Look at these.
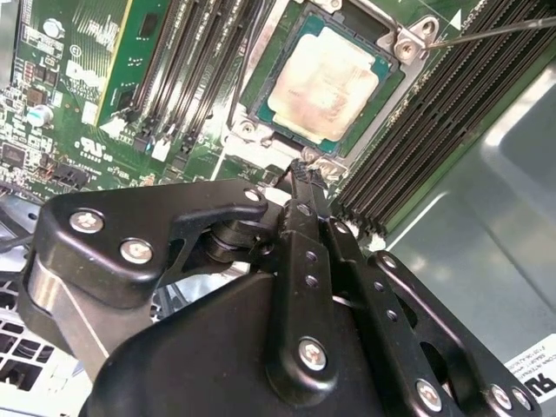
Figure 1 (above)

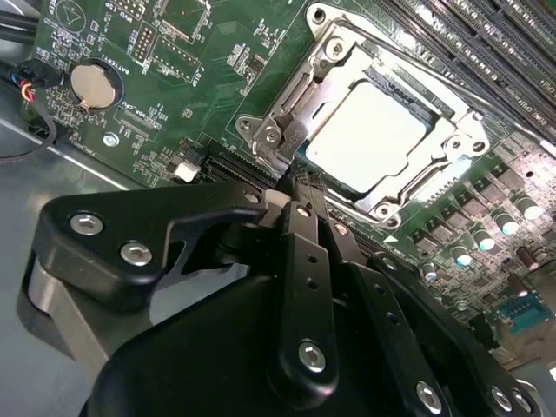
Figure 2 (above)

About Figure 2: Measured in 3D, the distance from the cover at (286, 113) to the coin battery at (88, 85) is 8.9 cm.
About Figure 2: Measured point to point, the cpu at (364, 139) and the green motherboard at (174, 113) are 9.0 cm apart.
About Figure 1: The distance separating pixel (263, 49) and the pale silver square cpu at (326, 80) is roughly 3.2 cm.
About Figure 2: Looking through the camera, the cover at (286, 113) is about 15.3 cm away.
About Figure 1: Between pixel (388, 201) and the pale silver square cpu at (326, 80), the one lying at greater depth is pixel (388, 201).
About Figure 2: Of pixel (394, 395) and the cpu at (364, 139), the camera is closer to pixel (394, 395).
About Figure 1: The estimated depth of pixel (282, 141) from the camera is 18.2 cm.
